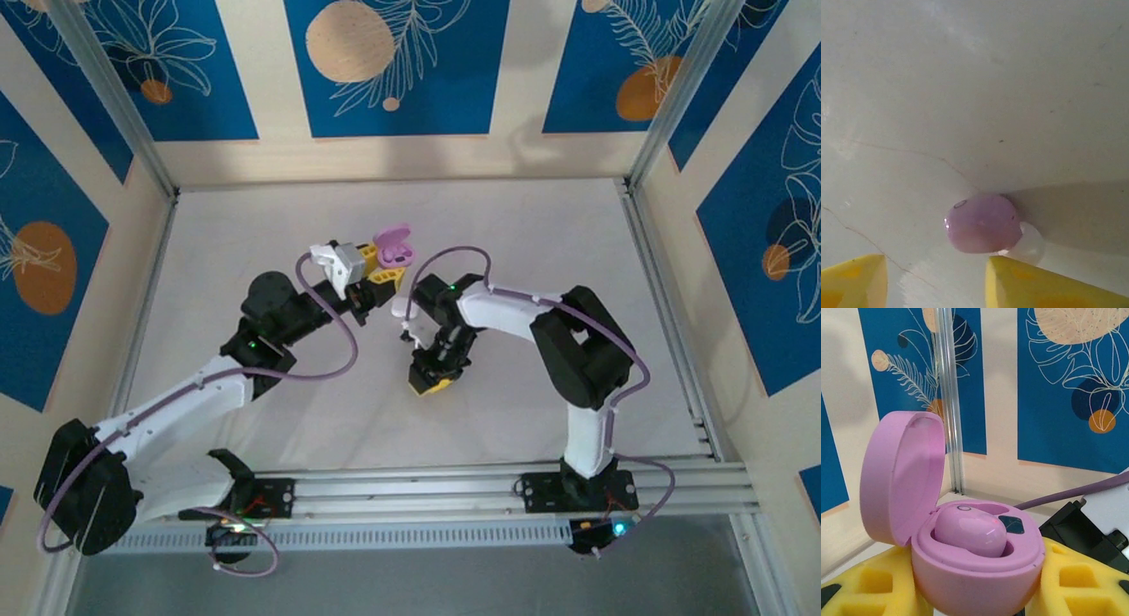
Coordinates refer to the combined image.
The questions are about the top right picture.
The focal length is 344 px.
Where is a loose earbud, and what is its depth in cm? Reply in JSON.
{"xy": [981, 222], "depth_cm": 9.2}
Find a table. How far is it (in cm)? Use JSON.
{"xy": [916, 43], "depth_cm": 8.5}
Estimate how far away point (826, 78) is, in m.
0.109
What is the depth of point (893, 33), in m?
0.087
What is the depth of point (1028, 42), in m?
0.070
